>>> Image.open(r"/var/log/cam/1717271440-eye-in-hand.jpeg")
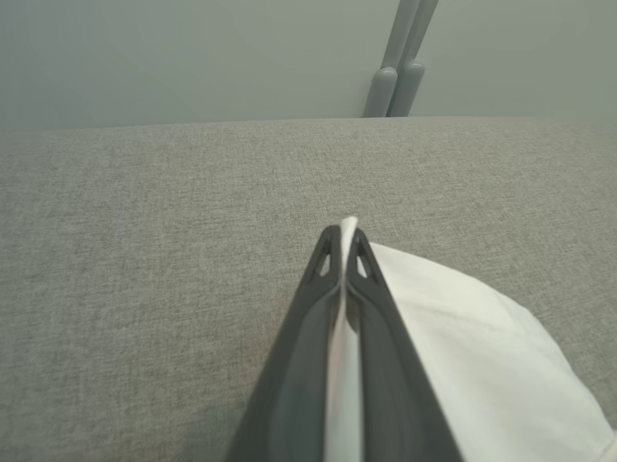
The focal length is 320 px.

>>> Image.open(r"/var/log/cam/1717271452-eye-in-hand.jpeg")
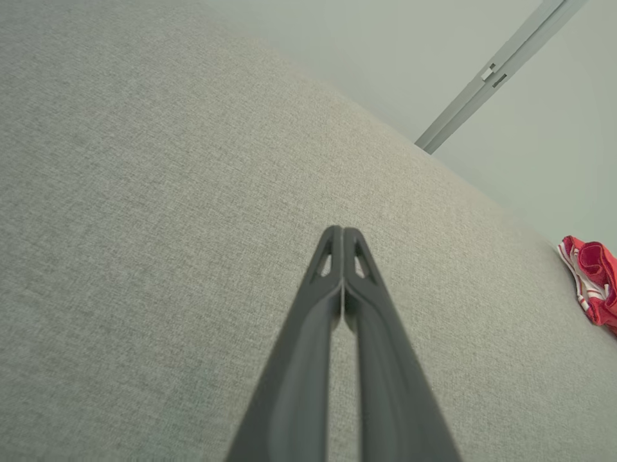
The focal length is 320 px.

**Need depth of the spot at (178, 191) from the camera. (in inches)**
about 7.9 in

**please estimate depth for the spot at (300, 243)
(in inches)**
about 8.8 in

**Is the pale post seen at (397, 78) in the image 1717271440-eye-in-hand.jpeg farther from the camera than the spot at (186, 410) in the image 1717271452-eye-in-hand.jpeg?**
yes

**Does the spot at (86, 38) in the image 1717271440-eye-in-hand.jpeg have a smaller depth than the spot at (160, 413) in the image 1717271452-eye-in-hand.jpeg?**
no

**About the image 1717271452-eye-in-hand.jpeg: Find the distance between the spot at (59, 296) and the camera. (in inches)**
about 5.8 in

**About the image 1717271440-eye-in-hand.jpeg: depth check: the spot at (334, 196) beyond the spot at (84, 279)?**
yes

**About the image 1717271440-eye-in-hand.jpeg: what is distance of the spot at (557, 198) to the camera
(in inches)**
about 7.5 in

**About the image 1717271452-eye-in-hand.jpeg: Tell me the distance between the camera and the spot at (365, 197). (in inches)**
about 11.4 in

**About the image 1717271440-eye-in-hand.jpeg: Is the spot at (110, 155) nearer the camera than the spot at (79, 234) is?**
no

